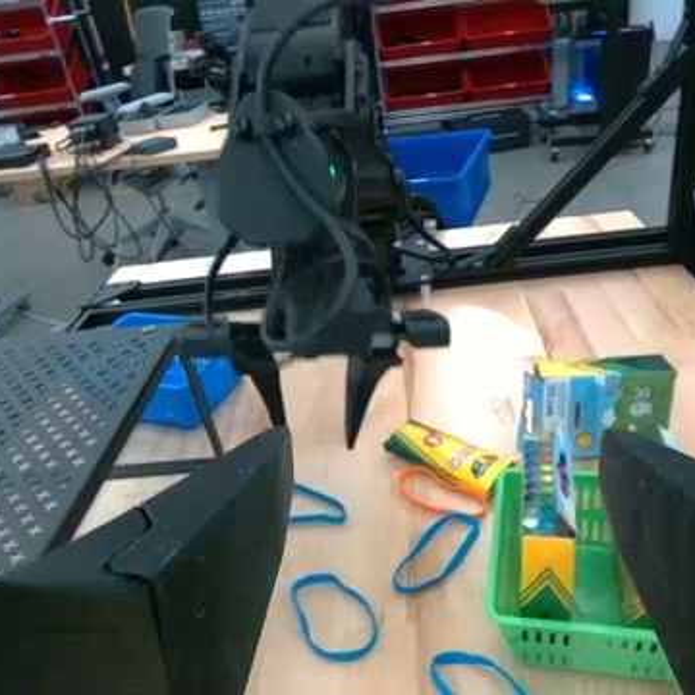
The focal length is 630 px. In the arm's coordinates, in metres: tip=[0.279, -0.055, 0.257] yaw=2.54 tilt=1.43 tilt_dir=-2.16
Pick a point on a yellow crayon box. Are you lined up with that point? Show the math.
Yellow crayon box: pixel (470, 466)
Where the gripper would land if lowered vertically: below the image
Gap right in the image ≈ 0.018 m
Gap up in the image ≈ 0.288 m
Image right, in the arm's axes = (cos(yaw), sin(yaw)) = (cos(2.54), sin(2.54)) = (-0.824, 0.566)
Image up, in the arm's axes = (-sin(yaw), cos(yaw)) = (-0.566, -0.824)
Move = gap right · image right + gap up · image up = 0.018 · (-0.824, 0.566) + 0.288 · (-0.566, -0.824) = (-0.178, -0.227) m
New position = tip + move = (0.279, -0.055) + (-0.178, -0.227) = (0.101, -0.282) m
Distance to move = √((-0.178)² + (-0.227)²) = 0.288 m
Lined up (within 0.02 m)? 0.288 ≥ 0.02, so no
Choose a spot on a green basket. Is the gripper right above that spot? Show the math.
Green basket: pixel (589, 643)
Where the gripper would land if lowered vertically: below the image
Gap right in the image ≈ 0.064 m
Gap up in the image ≈ 0.126 m
Image right, in the arm's axes = (cos(yaw), sin(yaw)) = (cos(2.54), sin(2.54)) = (-0.824, 0.566)
Image up, in the arm's axes = (-sin(yaw), cos(yaw)) = (-0.566, -0.824)
Move = gap right · image right + gap up · image up = 0.064 · (-0.824, 0.566) + 0.126 · (-0.566, -0.824) = (-0.124, -0.068) m
New position = tip + move = (0.279, -0.055) + (-0.124, -0.068) = (0.155, -0.123) m
Distance to move = √((-0.124)² + (-0.068)²) = 0.141 m
Lined up (within 0.02 m)? 0.141 ≥ 0.02, so no
